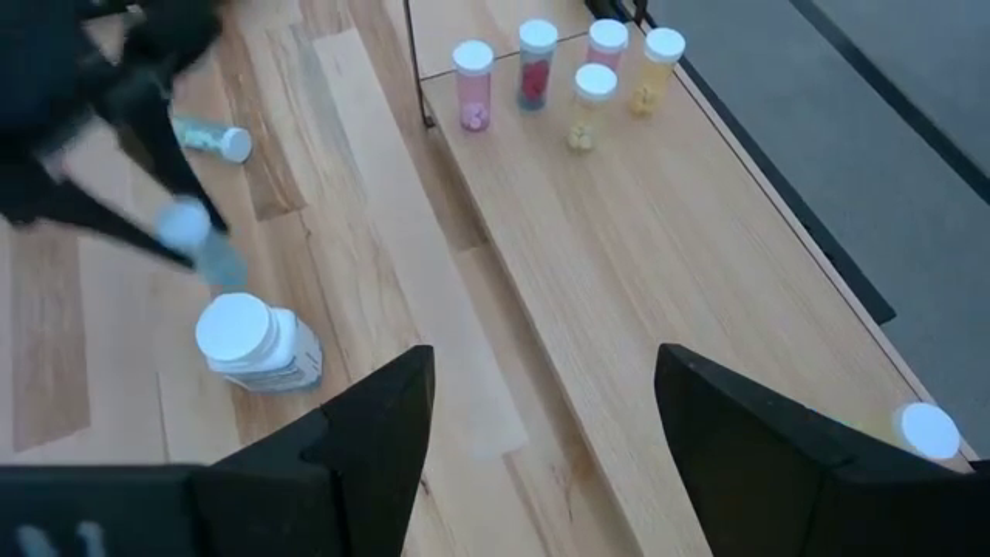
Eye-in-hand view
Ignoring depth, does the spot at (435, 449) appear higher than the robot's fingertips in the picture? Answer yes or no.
no

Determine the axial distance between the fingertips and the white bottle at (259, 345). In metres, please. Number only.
0.144

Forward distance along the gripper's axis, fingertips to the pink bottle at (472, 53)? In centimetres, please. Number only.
26.4

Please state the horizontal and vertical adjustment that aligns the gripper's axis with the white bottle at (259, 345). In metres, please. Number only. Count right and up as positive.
-0.143, -0.071

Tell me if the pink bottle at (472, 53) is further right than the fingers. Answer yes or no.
no

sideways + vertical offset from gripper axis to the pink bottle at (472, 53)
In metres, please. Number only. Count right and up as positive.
-0.032, 0.080

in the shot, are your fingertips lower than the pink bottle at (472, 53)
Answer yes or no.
yes

